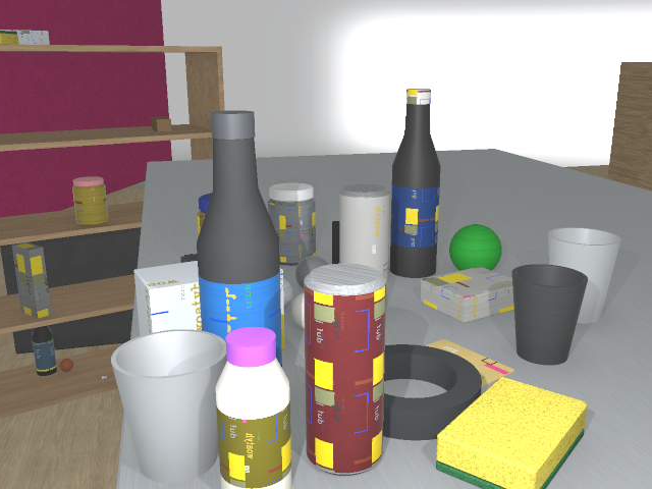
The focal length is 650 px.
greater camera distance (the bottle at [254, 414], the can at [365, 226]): The can.
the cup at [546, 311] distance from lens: 56.6 cm.
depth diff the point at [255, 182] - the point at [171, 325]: -10.0 cm.
